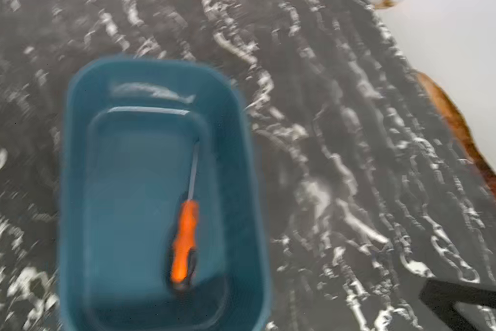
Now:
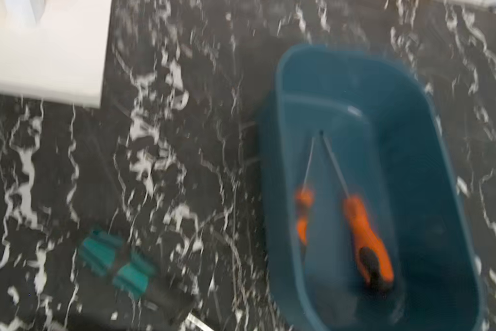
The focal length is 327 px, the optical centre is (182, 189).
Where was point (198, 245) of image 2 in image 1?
[53, 300]
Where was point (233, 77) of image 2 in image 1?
[48, 113]
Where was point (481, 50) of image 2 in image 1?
out of view
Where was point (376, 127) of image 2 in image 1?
[205, 109]
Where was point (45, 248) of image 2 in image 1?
out of view
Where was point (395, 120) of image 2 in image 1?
[215, 100]
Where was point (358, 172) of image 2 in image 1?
[198, 159]
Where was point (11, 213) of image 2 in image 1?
out of view
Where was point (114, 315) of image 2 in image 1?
out of view
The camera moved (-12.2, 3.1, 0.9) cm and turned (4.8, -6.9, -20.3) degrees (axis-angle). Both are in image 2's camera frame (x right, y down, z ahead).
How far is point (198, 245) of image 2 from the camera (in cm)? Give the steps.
Match in image 1: (53, 300)
Lens distortion: small, but non-square pixels can throw off triangulation
Depth: about 28.3 cm
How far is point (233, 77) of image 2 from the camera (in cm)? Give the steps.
Match in image 1: (48, 113)
Lens distortion: small, but non-square pixels can throw off triangulation
Depth: about 34.5 cm
